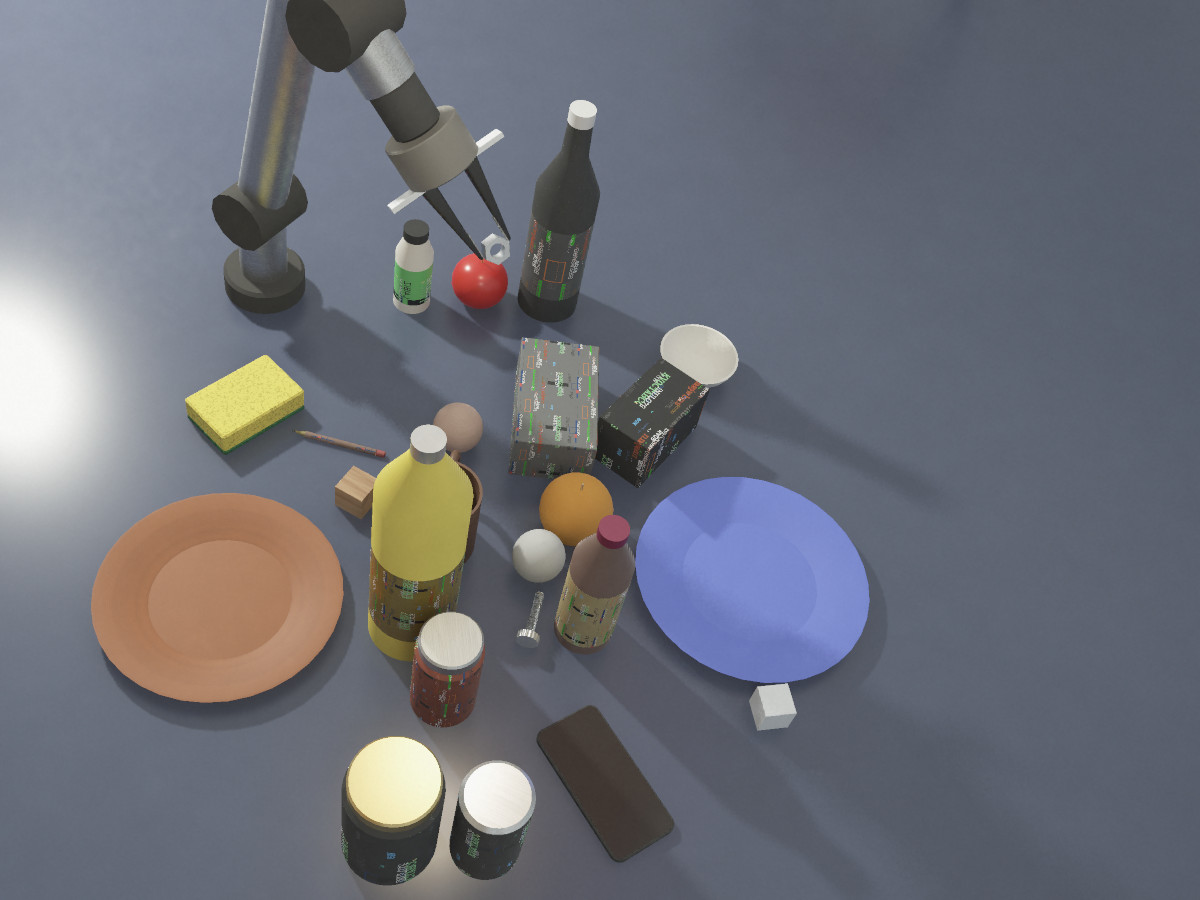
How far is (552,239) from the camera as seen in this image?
1466 millimetres

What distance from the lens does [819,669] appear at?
1.314m

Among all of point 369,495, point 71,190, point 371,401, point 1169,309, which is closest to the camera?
point 369,495

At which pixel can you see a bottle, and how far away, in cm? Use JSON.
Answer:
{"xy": [413, 268], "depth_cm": 148.4}

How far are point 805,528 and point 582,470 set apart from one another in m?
0.265

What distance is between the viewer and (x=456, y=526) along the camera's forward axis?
3.581ft

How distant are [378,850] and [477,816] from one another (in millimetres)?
88

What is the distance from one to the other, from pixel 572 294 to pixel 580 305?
0.053 m

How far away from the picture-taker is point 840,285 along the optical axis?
1.708 m

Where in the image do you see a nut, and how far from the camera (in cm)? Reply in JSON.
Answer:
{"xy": [489, 243], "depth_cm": 124.8}

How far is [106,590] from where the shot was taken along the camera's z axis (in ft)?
4.052

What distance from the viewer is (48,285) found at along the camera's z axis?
147.7 cm

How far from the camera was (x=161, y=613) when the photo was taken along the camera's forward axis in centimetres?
124.1

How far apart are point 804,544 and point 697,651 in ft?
0.670

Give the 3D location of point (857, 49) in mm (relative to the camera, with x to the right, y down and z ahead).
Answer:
(427, -663, 2068)

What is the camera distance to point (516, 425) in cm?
138.5

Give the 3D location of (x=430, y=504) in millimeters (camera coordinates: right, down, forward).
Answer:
(-145, 47, 1067)

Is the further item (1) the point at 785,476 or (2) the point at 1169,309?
(2) the point at 1169,309

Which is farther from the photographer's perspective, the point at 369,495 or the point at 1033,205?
the point at 1033,205
